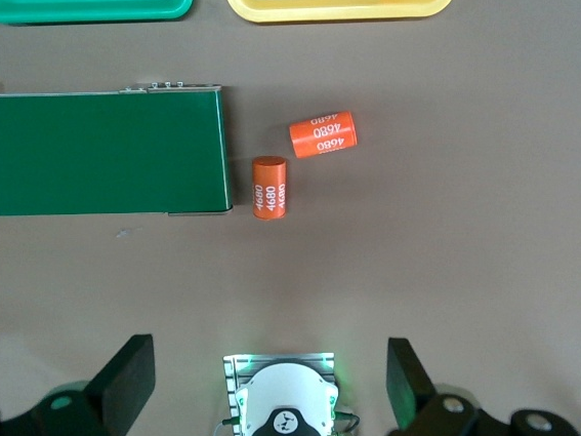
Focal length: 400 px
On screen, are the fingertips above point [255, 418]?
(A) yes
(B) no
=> A
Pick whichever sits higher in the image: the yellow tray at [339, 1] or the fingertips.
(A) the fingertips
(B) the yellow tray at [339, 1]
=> B
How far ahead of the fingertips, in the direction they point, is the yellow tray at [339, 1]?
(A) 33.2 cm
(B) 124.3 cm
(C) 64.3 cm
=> A
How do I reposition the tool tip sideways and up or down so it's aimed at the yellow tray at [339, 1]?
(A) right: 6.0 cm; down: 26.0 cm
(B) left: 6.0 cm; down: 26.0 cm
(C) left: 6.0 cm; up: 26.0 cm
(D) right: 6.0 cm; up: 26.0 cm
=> D
